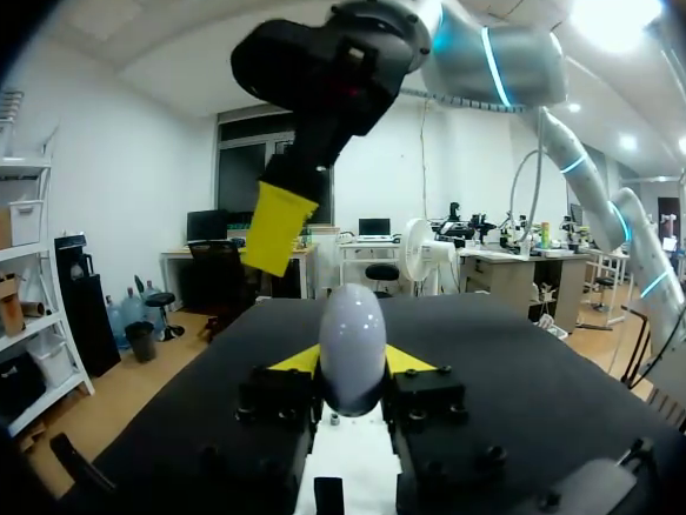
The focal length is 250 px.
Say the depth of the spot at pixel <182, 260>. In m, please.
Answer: About 2.472 m
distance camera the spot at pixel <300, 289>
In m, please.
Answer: About 2.168 m
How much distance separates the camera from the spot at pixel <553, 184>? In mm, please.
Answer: About 2185 mm
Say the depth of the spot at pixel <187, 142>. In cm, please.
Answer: About 240.7 cm
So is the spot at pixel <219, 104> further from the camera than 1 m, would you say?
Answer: Yep
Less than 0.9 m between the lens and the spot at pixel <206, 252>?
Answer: Nope
